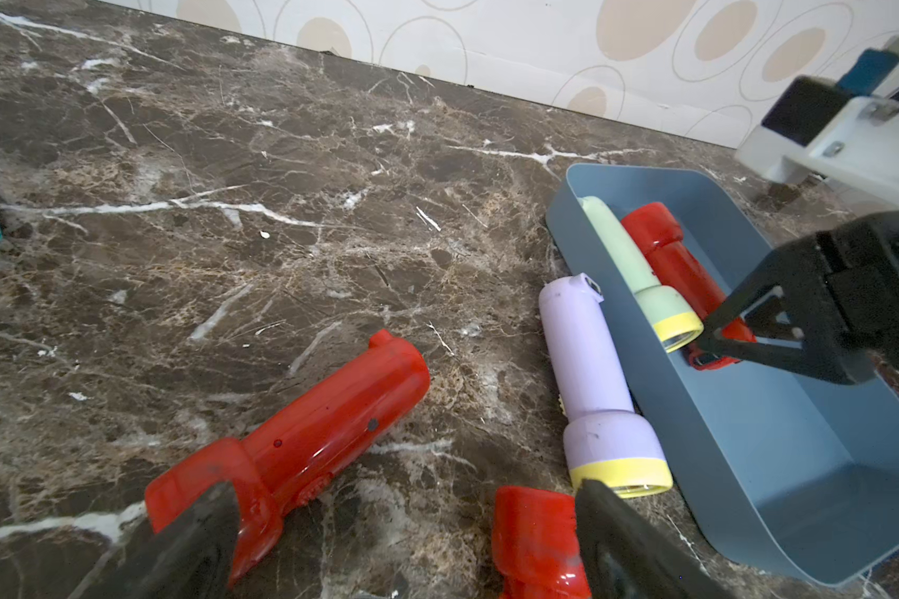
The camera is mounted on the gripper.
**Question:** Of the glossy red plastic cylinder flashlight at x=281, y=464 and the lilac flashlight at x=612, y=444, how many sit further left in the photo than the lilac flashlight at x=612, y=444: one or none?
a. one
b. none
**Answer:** a

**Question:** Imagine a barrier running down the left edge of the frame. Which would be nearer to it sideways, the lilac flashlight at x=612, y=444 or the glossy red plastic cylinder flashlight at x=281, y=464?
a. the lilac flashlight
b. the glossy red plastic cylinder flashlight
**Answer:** b

